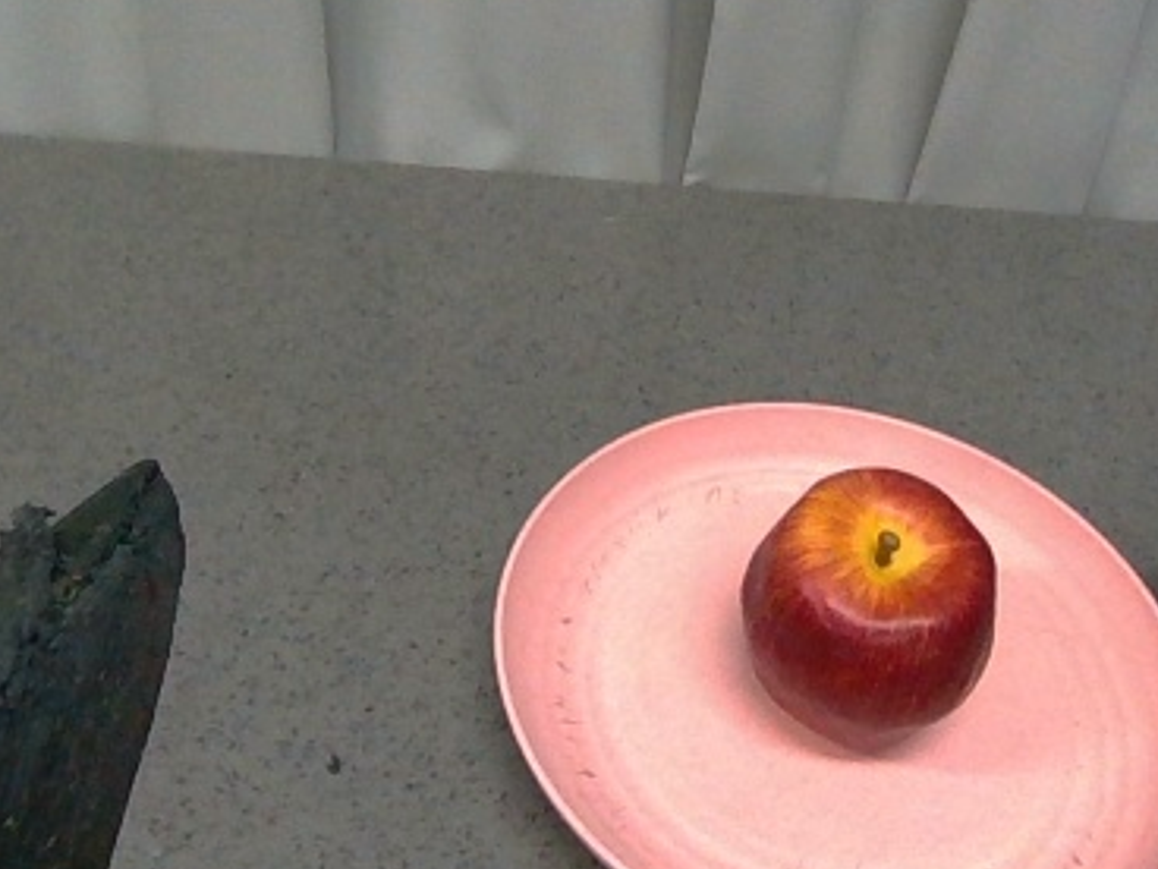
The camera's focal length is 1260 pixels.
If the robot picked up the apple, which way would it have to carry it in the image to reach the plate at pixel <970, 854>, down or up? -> Down
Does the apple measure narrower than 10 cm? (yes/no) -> Yes
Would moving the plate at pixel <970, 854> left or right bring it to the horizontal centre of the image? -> Left
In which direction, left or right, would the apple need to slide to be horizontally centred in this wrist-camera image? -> Left
